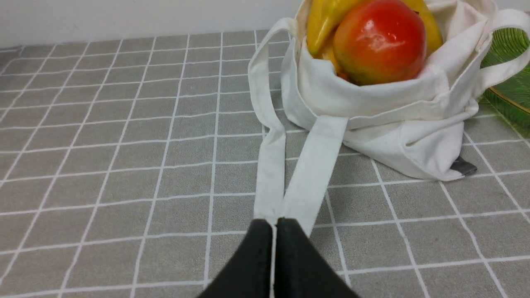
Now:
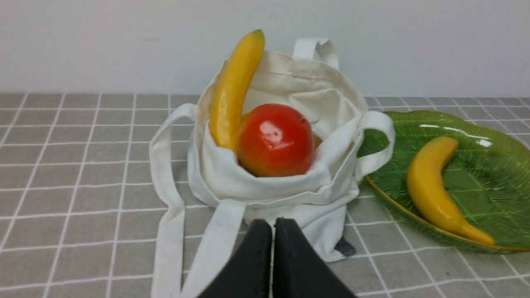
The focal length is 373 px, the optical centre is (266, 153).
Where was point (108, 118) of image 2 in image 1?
[197, 56]
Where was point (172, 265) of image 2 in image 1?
[273, 182]
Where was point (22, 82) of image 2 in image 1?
[116, 30]
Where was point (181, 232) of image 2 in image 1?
[282, 154]
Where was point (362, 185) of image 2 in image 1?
[481, 104]
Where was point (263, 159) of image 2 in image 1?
[367, 64]
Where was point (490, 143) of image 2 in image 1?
out of view
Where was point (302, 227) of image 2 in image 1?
[414, 141]
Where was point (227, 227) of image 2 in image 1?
[330, 138]
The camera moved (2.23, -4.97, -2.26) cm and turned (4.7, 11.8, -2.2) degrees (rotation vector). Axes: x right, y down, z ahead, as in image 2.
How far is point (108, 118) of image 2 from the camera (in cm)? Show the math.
Same point in image 1: (197, 56)
Lens distortion: small
Without the rotation = (197, 56) rotated by (-4.7, -11.8, 2.2) degrees = (119, 79)
Disparity in y = 79 − 118 = -39 px
Pixels from centre = 79 − 153 = -74 px
Depth = (focal length × move down − pixels from centre × move ahead) ÷ disparity = (373 × (-4.97) − (-74) × (-2.26)) ÷ (-39) = (-1853.81 − 167.24) ÷ (-39) = -2021.05 ÷ (-39) = 51.8 cm
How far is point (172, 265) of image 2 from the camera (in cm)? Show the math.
Same point in image 1: (273, 182)
Lens distortion: small
Without the rotation = (273, 182) rotated by (-4.7, -11.8, 2.2) degrees = (193, 213)
Disparity in y = 213 − 265 = -52 px
Pixels from centre = 213 − 153 = 60 px
Depth = (focal length × move down − pixels from centre × move ahead) ÷ disparity = (373 × (-4.97) − 60 × (-2.26)) ÷ (-52) = (-1853.81 − (-135.6)) ÷ (-52) = -1718.21 ÷ (-52) = 33.0 cm
